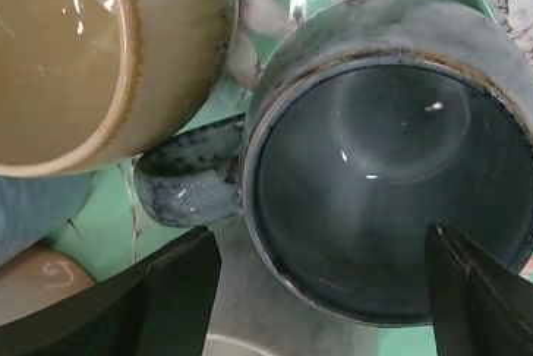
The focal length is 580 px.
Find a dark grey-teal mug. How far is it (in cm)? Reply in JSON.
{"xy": [399, 117], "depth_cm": 22.2}
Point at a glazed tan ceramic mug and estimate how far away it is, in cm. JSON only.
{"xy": [54, 0], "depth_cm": 20.8}
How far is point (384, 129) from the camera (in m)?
0.224
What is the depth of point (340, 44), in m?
0.142
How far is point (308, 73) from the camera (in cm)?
13.9
